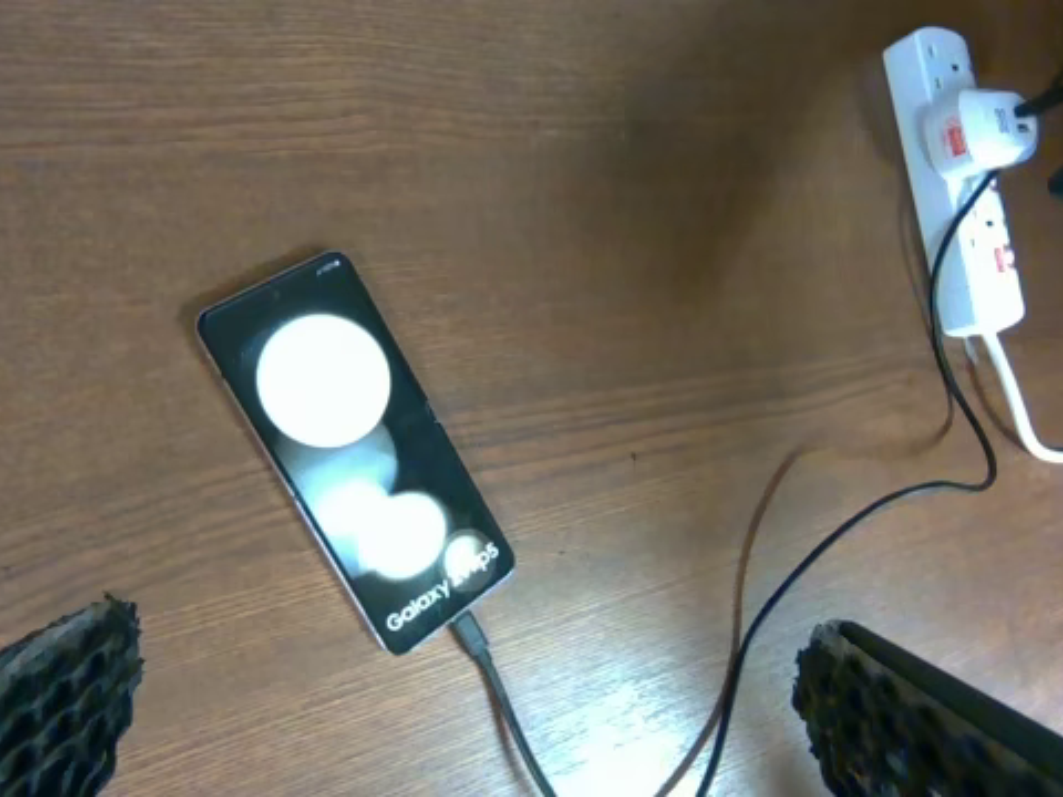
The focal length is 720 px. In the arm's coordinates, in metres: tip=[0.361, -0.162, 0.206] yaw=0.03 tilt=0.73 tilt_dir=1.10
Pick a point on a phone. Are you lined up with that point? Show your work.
Phone: pixel (302, 350)
Going straight down, the gripper lands at: (268, 561)
Gap right in the picture: about 0.007 m
Gap up in the picture: about 0.087 m
Picture right, in the arm's axes = (cos(yaw), sin(yaw)) = (cos(0.03), sin(0.03)) = (1.000, 0.030)
Picture up, in the arm's axes = (-sin(yaw), cos(yaw)) = (-0.030, 1.000)
Move = gap right * picture right + gap up * picture up = 0.007 * (1.000, 0.030) + 0.087 * (-0.030, 1.000) = (0.004, 0.087) m
Target = tip + move = (0.361, -0.162) + (0.004, 0.087) = (0.365, -0.075) m
Length of the move = sqrt(0.004^2 + 0.087^2) = 0.087 m
Lined up (within 0.02 m)? 0.087 >= 0.02, so no
